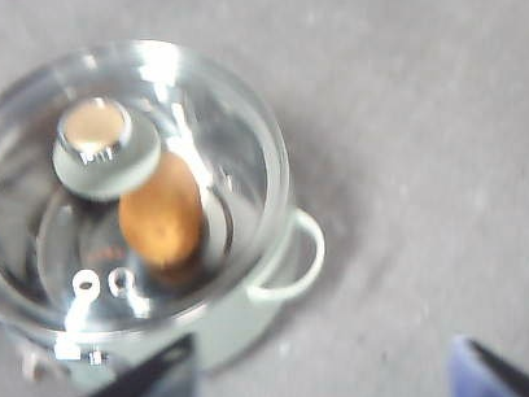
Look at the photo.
In the left-right direction, how far is the orange-brown potato from the fingers?
=> 12.7 cm left
the lid less than 40 cm from the end effector fingertips
True or false?
=> true
How far forward, along the gripper's axis, is the orange-brown potato from the tips of the jaws?
=> 30.6 cm
